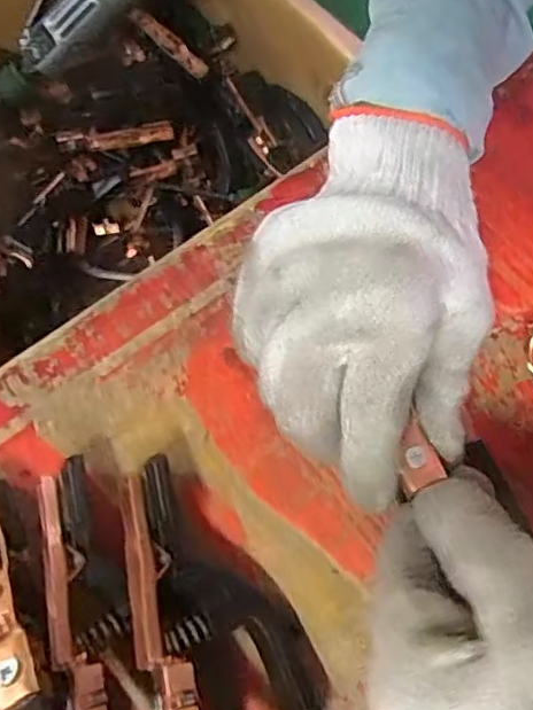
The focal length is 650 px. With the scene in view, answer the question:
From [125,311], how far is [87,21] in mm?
325

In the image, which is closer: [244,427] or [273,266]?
[273,266]

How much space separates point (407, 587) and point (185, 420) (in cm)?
13.5

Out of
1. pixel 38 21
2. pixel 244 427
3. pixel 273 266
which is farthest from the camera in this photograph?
pixel 38 21

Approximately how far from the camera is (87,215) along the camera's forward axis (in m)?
0.620

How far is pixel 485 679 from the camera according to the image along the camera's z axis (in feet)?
0.553

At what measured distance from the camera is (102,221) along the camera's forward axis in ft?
2.049

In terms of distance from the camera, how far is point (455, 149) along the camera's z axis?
0.245 metres

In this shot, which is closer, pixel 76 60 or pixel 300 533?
pixel 300 533

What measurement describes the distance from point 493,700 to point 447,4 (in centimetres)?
24.4

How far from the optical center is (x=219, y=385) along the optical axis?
30.0 centimetres

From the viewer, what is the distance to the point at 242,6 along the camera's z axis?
1.770 feet

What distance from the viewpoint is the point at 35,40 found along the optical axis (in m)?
0.544

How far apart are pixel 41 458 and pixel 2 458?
17 mm

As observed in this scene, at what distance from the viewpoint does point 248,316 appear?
24.1 centimetres

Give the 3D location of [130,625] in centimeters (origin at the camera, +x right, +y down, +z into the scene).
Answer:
(-4.8, 10.0, 26.0)

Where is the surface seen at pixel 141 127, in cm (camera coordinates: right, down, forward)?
(-10.3, -20.0, 58.4)

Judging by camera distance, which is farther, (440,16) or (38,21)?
(38,21)

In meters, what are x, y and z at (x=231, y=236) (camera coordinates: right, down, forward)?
(-0.014, -0.058, 0.318)

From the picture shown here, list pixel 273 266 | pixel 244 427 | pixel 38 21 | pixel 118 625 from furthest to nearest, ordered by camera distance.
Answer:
pixel 38 21 → pixel 244 427 → pixel 118 625 → pixel 273 266

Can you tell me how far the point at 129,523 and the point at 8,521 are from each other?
0.160 feet

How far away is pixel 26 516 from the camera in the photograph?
29.8 cm

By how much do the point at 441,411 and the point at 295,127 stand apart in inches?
15.99
